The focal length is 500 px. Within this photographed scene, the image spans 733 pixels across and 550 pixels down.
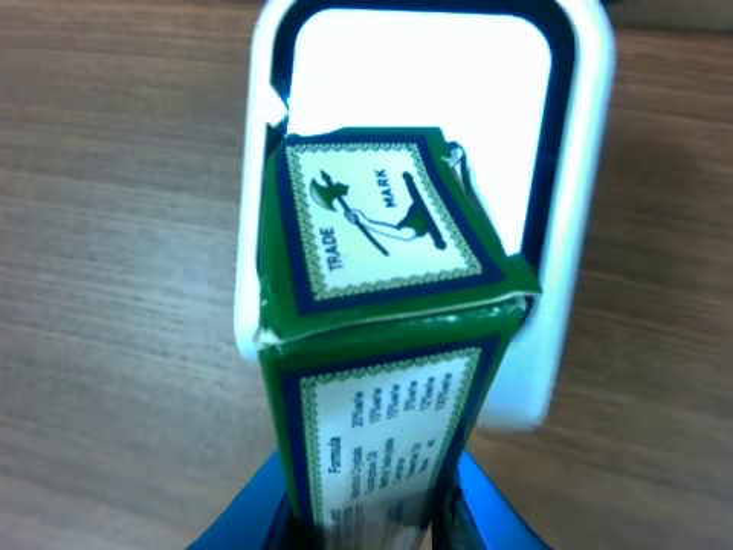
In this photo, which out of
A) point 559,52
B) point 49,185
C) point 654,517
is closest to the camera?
point 559,52

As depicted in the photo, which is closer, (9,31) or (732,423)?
(732,423)

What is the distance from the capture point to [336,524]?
69 millimetres

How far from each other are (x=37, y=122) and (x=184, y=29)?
8.9 cm

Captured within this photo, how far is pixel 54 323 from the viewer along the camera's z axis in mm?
227

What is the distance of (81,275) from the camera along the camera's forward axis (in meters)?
0.228

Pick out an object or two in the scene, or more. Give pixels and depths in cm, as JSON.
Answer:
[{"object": "green box", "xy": [382, 291], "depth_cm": 5.0}, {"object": "scanner", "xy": [581, 214], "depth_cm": 11.7}]

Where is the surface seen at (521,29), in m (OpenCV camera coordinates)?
(0.035, -0.056, 0.112)

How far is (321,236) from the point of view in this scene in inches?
2.11

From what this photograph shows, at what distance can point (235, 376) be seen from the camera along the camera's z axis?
20.4 cm

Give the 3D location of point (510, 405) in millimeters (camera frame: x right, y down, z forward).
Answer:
(37, 34, 127)

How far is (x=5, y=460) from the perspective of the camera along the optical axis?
219 mm

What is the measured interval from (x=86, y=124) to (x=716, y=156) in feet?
0.909

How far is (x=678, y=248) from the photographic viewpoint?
178 mm

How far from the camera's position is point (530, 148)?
11.5 cm

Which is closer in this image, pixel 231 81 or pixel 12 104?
pixel 231 81

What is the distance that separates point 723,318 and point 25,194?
30.7cm

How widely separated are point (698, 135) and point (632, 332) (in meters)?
0.080
